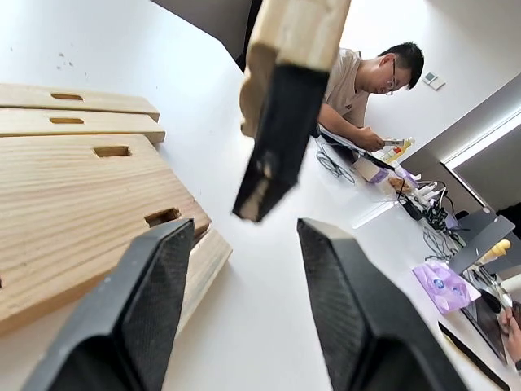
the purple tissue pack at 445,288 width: 8.2 centimetres.
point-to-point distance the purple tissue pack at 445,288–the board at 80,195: 71.7 centimetres.
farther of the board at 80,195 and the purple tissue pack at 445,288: The purple tissue pack.
